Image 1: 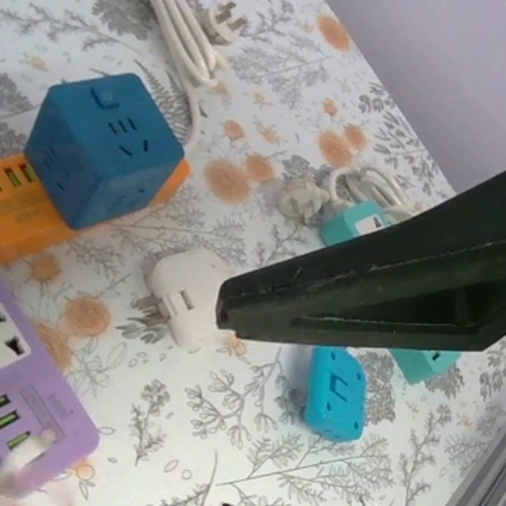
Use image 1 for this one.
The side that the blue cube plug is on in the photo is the left.
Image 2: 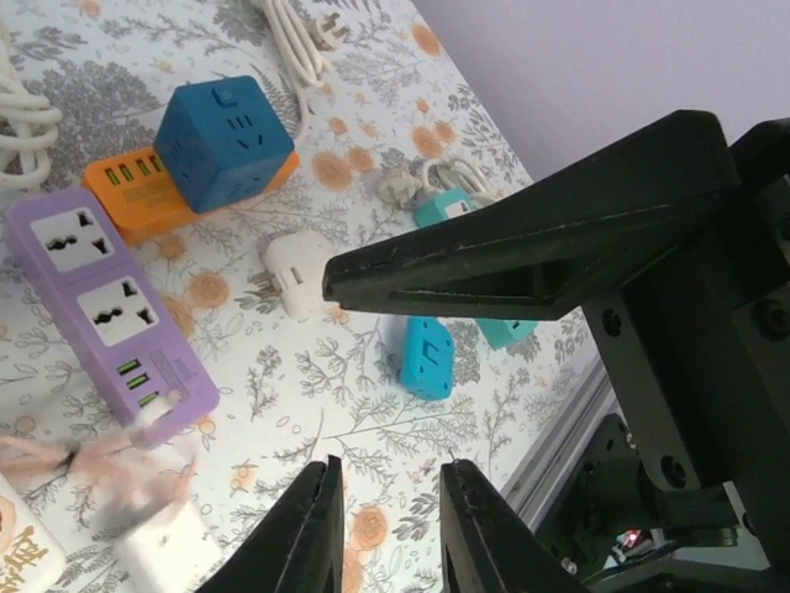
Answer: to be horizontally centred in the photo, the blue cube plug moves right.
